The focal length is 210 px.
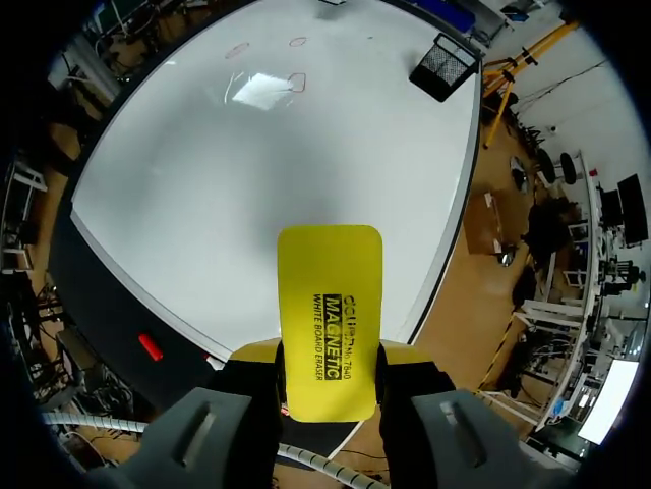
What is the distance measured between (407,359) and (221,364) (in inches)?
8.41

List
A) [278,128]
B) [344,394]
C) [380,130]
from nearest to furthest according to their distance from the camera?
[344,394], [278,128], [380,130]

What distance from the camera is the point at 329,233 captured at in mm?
90

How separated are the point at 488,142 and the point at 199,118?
189.8 cm

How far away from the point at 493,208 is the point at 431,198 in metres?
1.053

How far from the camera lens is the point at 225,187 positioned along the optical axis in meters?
0.208

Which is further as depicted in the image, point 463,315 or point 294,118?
point 463,315

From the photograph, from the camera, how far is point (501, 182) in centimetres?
129.0

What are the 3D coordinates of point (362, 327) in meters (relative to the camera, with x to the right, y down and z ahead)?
(0.014, 0.034, 0.088)

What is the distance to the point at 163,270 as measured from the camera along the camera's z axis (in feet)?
0.626

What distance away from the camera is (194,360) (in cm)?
19.3

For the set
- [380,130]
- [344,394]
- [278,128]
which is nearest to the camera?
[344,394]

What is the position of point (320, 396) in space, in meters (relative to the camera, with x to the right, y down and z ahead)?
(-0.005, 0.070, 0.084)

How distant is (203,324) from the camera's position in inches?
7.73

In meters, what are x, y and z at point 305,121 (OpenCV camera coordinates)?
(-0.031, -0.155, 0.227)

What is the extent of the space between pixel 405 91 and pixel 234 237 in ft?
1.066

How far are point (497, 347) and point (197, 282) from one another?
197.3cm

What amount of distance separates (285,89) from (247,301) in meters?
0.270

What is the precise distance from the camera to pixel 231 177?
0.210 m

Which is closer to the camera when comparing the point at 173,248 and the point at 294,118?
the point at 173,248

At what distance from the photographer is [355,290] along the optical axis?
0.089 metres

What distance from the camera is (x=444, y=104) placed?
26.9cm

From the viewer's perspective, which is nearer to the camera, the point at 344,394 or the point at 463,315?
the point at 344,394
